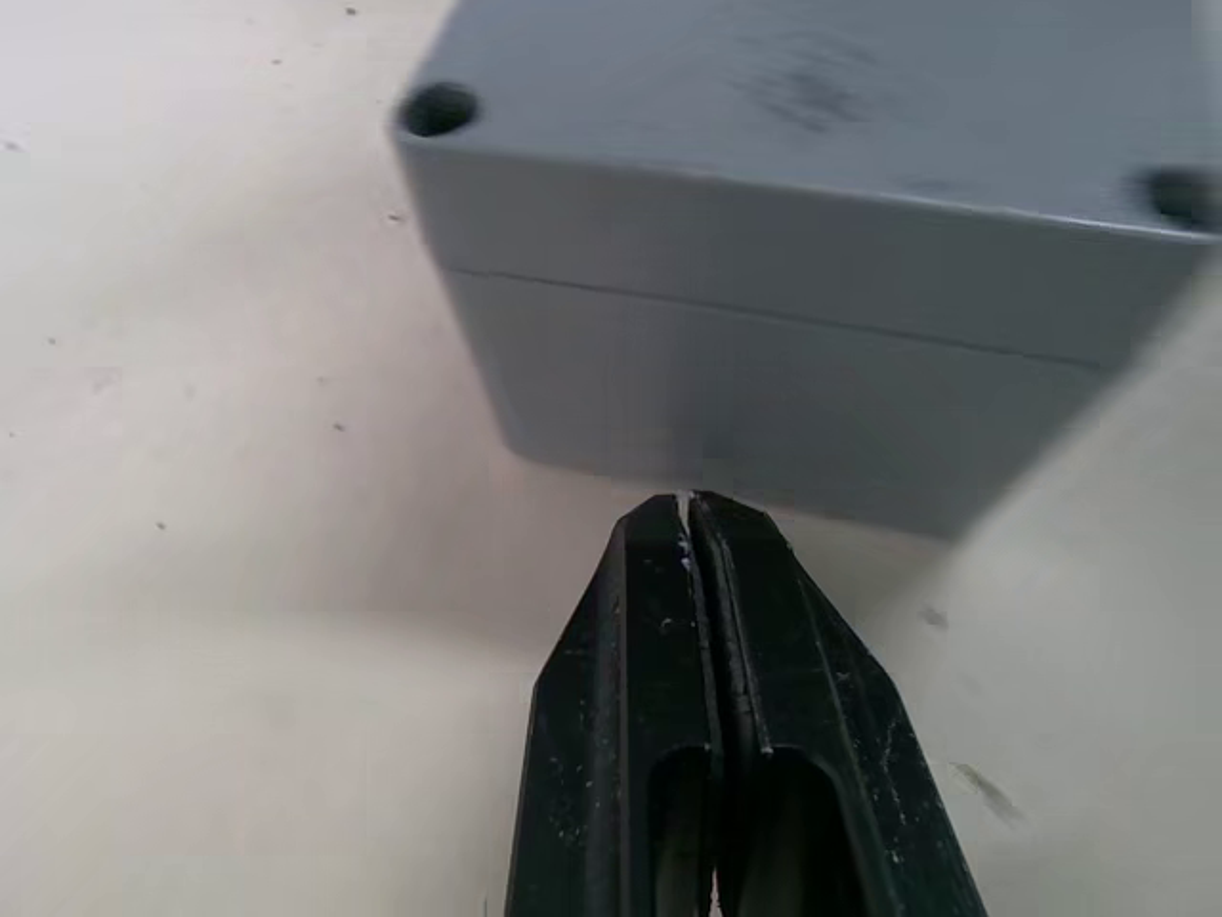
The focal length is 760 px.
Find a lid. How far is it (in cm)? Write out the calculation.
Location: (800, 94)
Endpoints: (415, 183), (1207, 183)
Size in the image = 1207 − 415 = 792 px
True size ≈ 6.7 cm
Depth = focal length × true size / size in the image = 760 × 6.7 / 792 = 6.4 cm
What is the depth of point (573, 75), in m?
0.069
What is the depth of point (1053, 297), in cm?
6.4
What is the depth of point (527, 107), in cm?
6.8
